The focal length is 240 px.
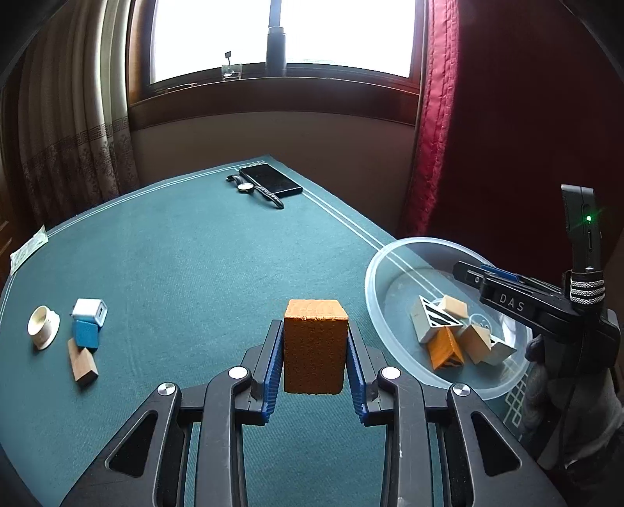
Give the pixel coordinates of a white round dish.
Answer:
[43, 325]

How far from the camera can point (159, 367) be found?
0.178 m

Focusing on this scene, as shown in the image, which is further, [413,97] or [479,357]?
[413,97]

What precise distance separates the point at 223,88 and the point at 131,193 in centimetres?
43.1

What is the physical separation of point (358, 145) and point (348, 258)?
0.536 m

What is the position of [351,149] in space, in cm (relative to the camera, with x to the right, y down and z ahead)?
(12.7, -36.8, 69.8)

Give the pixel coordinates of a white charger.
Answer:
(90, 309)

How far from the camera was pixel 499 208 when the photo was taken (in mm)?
475

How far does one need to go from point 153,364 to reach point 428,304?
0.919ft

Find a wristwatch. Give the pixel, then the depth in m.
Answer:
(250, 187), 0.433 m

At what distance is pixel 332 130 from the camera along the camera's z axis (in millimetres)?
662

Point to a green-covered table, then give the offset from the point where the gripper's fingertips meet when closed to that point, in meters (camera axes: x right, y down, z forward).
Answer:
[203,273], offset (-0.133, -0.024, 0.143)

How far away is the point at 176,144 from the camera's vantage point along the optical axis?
67.1 cm

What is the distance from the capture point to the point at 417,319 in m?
0.229

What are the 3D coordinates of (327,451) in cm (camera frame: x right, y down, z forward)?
(1.2, 14.4, 14.4)

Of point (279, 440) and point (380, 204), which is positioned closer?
point (279, 440)

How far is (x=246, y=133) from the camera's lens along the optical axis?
2.181 ft

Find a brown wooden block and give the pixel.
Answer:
(82,365)

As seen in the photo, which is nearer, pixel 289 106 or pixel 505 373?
pixel 505 373

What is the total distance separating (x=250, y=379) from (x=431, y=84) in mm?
704

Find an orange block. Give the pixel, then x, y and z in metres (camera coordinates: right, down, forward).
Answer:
(314, 346), at (0.001, 0.036, 0.102)

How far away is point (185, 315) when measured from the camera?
0.226 meters

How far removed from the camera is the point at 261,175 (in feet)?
1.566
